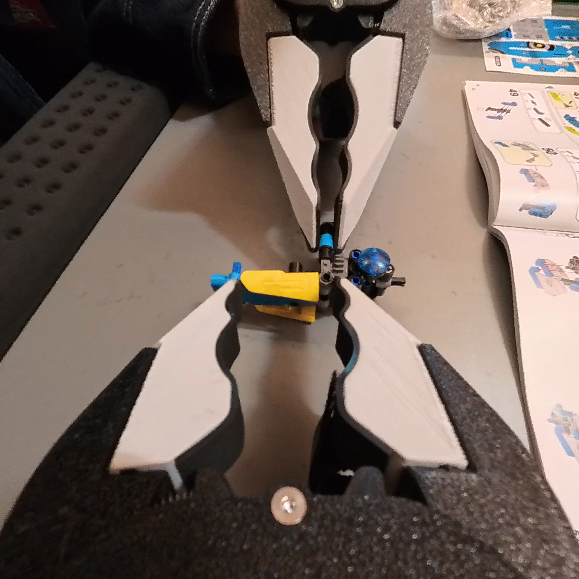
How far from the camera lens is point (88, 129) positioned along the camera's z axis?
9.96 inches

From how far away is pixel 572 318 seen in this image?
0.17 metres

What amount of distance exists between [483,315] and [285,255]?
0.13 meters

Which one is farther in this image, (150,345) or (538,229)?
(538,229)

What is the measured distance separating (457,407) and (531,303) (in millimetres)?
140

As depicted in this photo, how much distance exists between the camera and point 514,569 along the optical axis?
4.1 cm

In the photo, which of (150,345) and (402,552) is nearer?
(402,552)

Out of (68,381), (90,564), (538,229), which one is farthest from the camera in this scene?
(538,229)

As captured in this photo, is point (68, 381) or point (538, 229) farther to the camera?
point (538, 229)

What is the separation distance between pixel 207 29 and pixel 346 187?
0.19m

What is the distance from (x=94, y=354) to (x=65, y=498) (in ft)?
0.46

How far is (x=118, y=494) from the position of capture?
2.13 inches

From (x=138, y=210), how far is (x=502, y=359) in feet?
0.85

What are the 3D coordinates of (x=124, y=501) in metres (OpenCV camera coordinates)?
(-0.030, 0.039, 0.053)

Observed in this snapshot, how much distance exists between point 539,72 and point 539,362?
1.034 feet

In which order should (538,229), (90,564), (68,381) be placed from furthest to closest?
(538,229) → (68,381) → (90,564)

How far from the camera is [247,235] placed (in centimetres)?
21.8

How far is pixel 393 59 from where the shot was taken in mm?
155

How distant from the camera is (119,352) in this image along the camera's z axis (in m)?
0.17

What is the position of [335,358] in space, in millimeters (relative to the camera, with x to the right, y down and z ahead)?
(26, 40, 168)

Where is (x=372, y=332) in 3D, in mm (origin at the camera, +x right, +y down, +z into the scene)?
(27, 14, 97)

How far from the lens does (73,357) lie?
17.3cm

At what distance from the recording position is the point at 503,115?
27.1cm
